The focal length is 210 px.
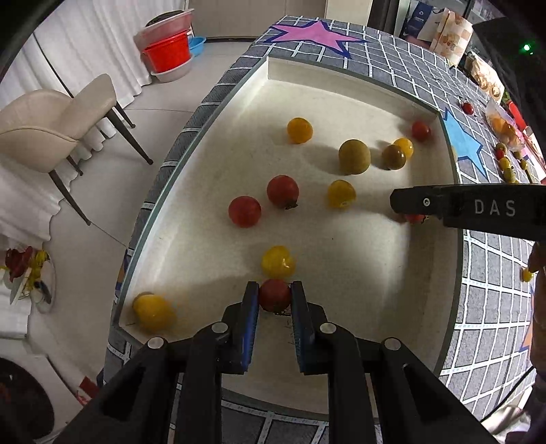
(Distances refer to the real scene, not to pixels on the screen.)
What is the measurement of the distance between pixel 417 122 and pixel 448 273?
6.45 inches

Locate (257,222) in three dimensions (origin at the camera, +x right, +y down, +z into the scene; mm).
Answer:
(-12, -7, 146)

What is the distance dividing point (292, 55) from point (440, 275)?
1.096ft

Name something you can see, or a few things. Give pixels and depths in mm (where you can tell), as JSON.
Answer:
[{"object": "beige chair", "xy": [51, 126]}, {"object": "yellow tomato", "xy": [277, 262], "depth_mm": 121}, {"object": "white tray", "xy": [341, 79], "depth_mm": 178}, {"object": "red tomato", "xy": [275, 294], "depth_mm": 111}]

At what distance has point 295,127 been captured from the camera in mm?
153

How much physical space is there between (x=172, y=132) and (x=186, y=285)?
104.8 cm

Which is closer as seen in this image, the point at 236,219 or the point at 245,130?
the point at 236,219

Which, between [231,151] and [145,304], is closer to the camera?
[145,304]

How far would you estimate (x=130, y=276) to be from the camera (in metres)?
0.105

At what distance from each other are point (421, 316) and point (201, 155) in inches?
8.28

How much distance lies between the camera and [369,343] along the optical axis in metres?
0.073

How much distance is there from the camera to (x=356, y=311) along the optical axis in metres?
0.127

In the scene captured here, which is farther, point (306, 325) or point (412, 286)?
point (412, 286)

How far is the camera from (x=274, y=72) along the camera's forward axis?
194 millimetres

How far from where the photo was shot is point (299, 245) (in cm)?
14.1

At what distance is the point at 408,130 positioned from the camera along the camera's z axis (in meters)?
0.181

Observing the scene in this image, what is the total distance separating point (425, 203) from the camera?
108mm

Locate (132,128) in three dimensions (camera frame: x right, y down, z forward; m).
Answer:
(-0.854, -0.625, 0.929)
